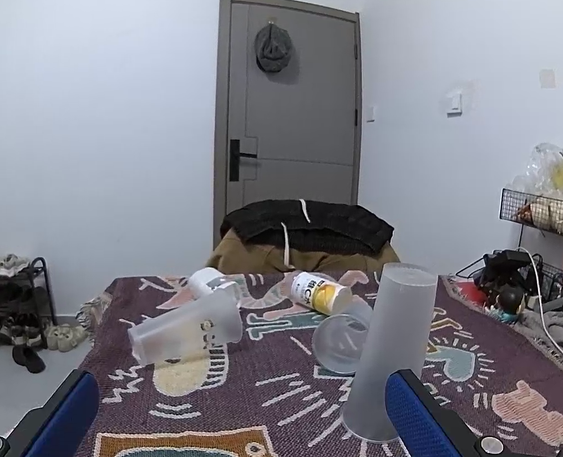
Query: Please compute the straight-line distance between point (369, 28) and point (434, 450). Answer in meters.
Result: 2.25
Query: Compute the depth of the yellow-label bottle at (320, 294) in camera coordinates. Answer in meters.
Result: 0.61
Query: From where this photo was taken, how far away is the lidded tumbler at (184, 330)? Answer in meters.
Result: 0.44
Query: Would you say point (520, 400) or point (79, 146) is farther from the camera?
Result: point (79, 146)
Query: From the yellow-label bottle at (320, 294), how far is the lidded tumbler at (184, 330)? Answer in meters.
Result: 0.27
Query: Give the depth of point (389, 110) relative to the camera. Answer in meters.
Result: 1.75
